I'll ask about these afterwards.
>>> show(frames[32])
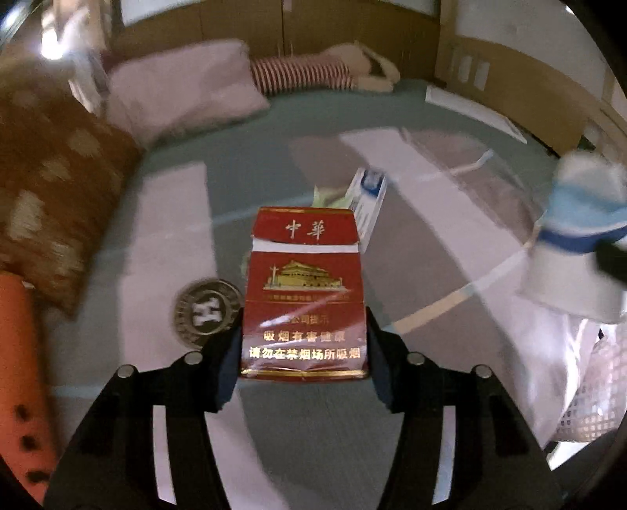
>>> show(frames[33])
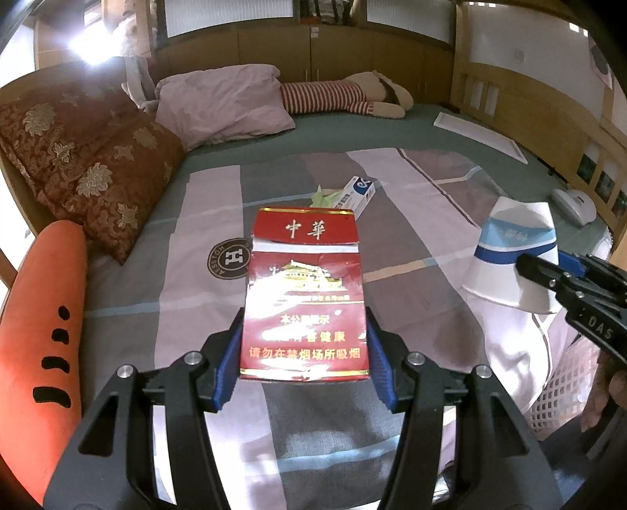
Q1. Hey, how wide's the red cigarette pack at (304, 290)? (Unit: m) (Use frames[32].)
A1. It measures about 0.057 m.

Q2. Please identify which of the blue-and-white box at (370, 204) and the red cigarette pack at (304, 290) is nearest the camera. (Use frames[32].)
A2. The red cigarette pack is nearer the lens.

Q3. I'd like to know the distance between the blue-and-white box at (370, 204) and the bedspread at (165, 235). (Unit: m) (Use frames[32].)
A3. Roughly 0.278 m.

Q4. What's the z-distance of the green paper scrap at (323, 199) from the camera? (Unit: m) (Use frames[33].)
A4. Depth: 0.377 m.

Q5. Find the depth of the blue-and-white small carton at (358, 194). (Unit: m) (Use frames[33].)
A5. 0.413 m.

